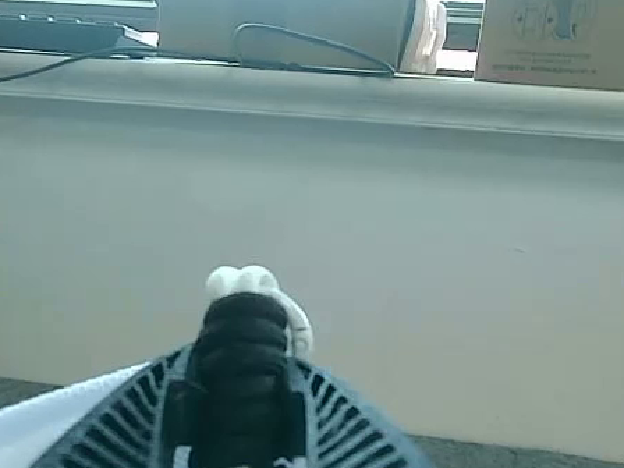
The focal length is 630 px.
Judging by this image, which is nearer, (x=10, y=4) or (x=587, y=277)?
(x=587, y=277)

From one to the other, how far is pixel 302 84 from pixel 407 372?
0.780ft

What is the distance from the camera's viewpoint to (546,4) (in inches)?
14.57

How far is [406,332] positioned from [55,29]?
0.33 metres

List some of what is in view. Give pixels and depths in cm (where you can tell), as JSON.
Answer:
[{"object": "grey roll", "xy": [244, 376], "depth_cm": 11.3}, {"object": "white knot", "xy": [254, 287]}, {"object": "pale wall", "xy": [446, 259], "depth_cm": 46.7}]

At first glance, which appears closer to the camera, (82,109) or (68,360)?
(82,109)

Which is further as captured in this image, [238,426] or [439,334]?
[439,334]

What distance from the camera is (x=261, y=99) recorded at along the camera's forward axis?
1.362 feet

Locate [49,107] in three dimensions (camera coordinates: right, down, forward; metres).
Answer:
(-0.187, -0.090, 0.442)

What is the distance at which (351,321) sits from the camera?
1.596 ft

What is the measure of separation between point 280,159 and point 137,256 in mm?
138

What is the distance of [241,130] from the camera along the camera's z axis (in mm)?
445

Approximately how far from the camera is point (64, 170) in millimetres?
463

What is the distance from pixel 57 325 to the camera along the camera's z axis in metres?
0.50

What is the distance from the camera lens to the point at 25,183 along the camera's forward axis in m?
0.47

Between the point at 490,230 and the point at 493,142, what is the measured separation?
2.53 inches

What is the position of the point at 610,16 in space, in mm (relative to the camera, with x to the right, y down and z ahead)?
(167, -122, 365)

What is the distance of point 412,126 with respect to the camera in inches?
17.04
